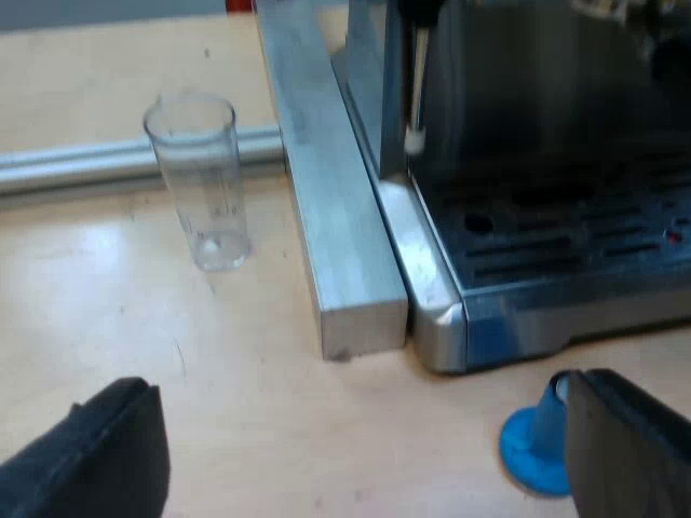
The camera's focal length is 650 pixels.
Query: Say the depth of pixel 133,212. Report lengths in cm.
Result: Approx. 48.9 cm
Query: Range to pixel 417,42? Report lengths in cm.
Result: Approx. 35.3 cm
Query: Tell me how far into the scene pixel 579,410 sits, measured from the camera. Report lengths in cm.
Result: Approx. 11.3 cm
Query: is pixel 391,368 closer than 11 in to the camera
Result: No
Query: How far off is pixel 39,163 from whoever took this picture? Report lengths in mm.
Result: Approx. 487 mm
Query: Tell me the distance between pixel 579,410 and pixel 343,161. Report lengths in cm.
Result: Approx. 35.2 cm
